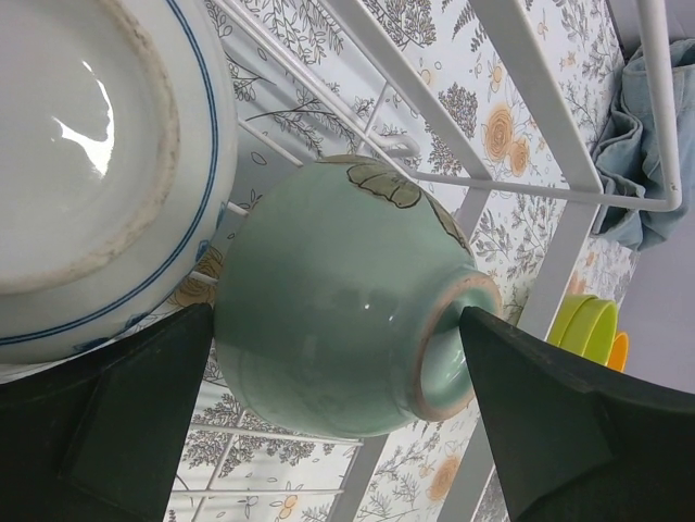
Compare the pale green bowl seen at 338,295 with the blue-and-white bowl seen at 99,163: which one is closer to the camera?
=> blue-and-white bowl
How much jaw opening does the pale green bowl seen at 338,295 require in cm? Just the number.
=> 8.0
